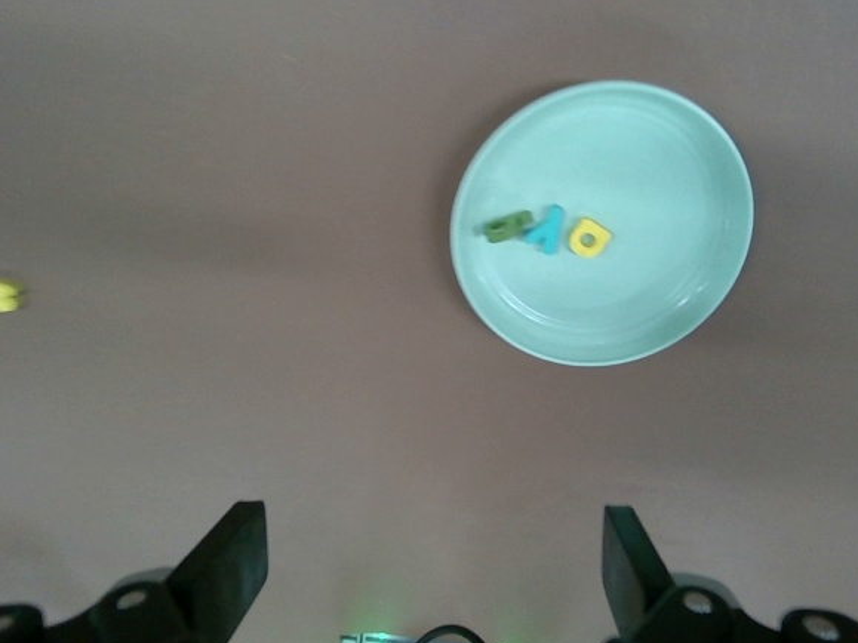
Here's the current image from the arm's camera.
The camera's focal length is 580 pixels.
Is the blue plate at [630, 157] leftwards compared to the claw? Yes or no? No
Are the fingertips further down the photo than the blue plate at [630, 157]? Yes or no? Yes
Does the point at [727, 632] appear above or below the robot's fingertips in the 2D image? Below
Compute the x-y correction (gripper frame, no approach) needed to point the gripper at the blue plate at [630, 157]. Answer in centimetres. Right by 11.4 centimetres / up by 13.4 centimetres
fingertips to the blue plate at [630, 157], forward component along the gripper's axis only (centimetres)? Approx. 23.0 centimetres
